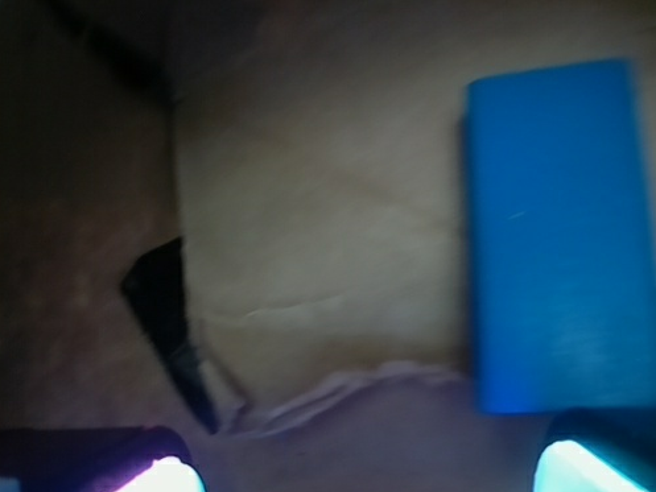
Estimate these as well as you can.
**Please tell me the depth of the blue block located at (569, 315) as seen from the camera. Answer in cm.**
7.4 cm

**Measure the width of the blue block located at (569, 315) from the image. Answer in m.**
0.031 m

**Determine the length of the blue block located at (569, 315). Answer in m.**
0.061 m

